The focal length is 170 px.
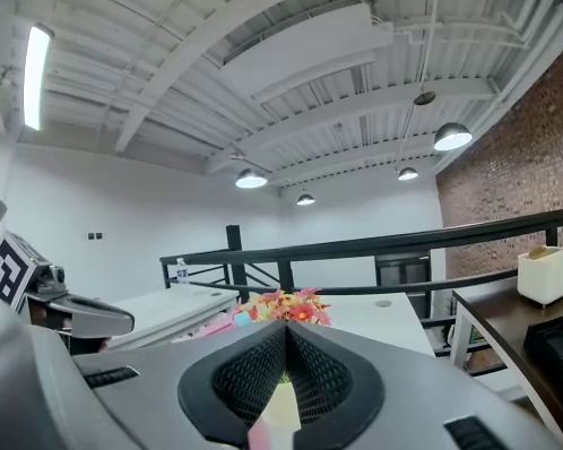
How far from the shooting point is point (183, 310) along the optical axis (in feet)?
2.456

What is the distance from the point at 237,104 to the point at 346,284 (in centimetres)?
467.6

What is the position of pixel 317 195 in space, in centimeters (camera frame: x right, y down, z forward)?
(111.8, -95.2, 526.9)

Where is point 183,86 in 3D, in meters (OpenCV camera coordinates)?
(-1.158, -1.625, 1.549)

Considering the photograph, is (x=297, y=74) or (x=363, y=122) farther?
(x=363, y=122)

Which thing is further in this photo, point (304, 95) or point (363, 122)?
point (363, 122)

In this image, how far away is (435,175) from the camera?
147.86 inches

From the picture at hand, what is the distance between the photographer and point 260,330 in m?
0.073

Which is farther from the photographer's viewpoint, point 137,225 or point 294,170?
point 294,170

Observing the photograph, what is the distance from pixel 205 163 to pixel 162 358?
393.4cm

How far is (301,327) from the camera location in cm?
7.8

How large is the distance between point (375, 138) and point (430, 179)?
2313mm

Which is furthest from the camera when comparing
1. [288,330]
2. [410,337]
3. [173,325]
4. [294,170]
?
[294,170]

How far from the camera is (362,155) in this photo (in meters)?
3.596

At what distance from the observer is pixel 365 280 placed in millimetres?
4161

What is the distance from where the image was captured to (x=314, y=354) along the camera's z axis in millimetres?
60

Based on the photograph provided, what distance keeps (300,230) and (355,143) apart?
3.095 metres

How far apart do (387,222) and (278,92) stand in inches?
164.49

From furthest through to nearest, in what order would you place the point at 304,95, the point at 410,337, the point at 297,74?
the point at 304,95 > the point at 297,74 > the point at 410,337

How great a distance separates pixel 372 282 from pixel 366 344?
4.923 meters

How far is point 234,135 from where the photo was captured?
278.6 cm

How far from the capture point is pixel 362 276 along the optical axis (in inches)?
165.15

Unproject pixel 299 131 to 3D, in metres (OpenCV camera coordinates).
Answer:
(0.259, -1.442, 2.448)
